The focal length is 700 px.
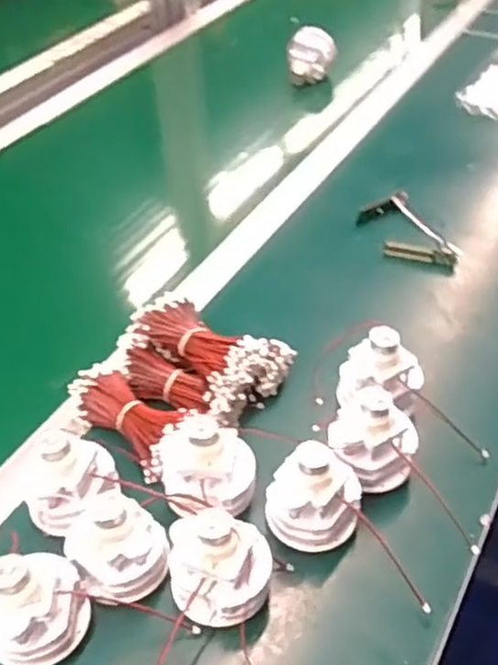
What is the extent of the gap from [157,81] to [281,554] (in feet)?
4.183

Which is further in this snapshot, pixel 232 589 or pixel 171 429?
pixel 171 429

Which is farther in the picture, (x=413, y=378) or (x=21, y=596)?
(x=413, y=378)

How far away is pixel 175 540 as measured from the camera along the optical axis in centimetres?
47.7

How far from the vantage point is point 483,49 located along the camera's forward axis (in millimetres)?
1286

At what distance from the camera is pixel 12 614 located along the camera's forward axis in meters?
0.439

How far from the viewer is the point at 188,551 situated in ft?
1.549

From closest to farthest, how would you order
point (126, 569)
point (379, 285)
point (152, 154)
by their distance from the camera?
point (126, 569)
point (379, 285)
point (152, 154)

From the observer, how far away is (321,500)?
1.649 ft

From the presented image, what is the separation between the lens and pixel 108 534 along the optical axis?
475 mm

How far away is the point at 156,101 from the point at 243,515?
4.082 ft

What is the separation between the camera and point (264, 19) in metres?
1.812

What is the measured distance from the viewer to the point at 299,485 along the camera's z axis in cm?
50.6

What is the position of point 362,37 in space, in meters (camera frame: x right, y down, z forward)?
(0.412, -1.060, 2.628)

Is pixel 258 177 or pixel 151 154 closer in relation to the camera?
pixel 151 154

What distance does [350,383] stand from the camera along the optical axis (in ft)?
2.032

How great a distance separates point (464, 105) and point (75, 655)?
972mm

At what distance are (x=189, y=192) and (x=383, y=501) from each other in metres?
1.264

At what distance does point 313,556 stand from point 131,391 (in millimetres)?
224

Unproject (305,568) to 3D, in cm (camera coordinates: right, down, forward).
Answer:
(4.3, 18.0, 51.9)

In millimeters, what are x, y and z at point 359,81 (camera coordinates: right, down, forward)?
(304, -682, 1977)

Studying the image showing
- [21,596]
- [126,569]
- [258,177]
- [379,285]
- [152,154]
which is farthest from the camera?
[258,177]

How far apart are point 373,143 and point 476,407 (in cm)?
51.7
